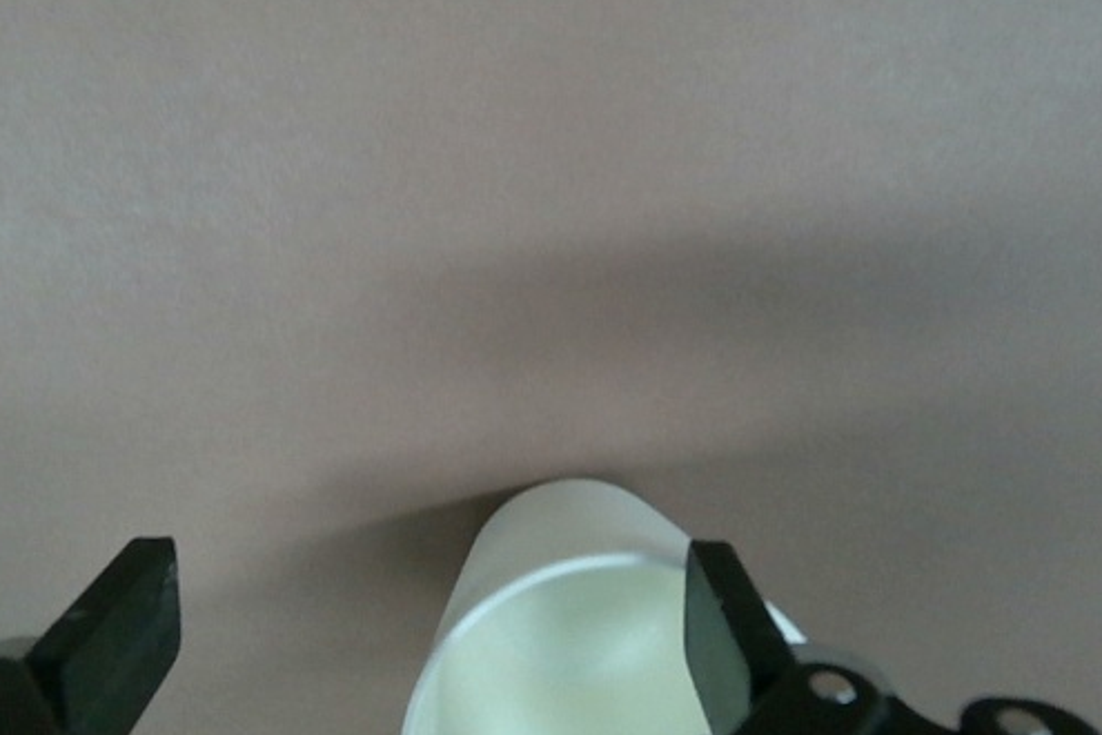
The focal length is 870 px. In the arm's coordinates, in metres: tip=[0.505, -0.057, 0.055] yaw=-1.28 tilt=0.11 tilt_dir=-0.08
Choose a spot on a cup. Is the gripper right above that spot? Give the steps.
Cup: pixel (555, 682)
Spot straight below the gripper: (438, 502)
Offset right in the picture ~ 0.029 m
Offset up in the picture ~ -0.045 m
Picture right, in the arm's axes = (cos(yaw), sin(yaw)) = (cos(-1.28), sin(-1.28)) = (0.287, -0.958)
Picture up, in the arm's axes = (-sin(yaw), cos(yaw)) = (0.958, 0.287)
Move = offset right * picture right + offset up * picture up = 0.029 * (0.287, -0.958) + (-0.045) * (0.958, 0.287) = (-0.035, -0.041) m
Goal = tip + move = (0.505, -0.057) + (-0.035, -0.041) = (0.470, -0.098) m
Length of the move = sqrt((-0.035)**2 + (-0.041)**2) = 0.054 m
Lined up (within 0.02 m)? 0.054 >= 0.02, so no
